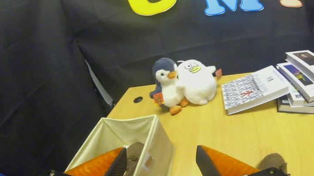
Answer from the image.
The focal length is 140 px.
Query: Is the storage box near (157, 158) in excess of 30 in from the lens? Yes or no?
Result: No.
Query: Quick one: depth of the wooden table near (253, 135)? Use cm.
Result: Around 33.8 cm.
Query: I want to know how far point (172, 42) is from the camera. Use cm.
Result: Around 79.0 cm.
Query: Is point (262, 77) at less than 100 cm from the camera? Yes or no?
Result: Yes.
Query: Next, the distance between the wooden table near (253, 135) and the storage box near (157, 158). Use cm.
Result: Around 29.5 cm.
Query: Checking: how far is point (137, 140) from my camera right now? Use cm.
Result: Around 42.4 cm.
